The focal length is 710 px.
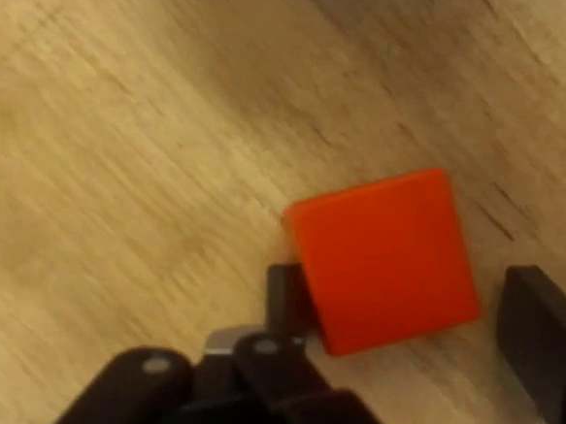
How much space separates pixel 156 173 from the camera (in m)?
0.168

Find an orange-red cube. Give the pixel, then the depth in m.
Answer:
[382,261], 0.142 m

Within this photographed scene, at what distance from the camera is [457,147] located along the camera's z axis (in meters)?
0.171

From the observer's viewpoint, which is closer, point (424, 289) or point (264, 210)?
point (424, 289)

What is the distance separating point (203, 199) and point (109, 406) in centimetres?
7.1

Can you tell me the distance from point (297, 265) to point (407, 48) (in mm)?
58

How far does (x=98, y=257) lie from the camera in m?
0.168

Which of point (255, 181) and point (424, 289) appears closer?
point (424, 289)

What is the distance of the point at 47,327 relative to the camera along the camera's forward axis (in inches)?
6.60

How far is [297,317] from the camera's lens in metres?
0.138

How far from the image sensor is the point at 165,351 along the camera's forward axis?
11.8cm

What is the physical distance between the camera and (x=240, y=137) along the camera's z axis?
0.554 ft

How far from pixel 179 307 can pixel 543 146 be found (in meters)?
0.095

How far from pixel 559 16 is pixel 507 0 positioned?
0.043ft

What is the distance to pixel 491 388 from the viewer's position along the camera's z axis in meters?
0.173

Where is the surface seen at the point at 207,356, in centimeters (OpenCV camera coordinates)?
(-1.4, 2.6, 12.8)

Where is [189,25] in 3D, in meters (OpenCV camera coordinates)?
(-0.022, -0.044, 0.168)

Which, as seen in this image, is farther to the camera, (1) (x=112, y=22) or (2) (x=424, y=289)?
(1) (x=112, y=22)
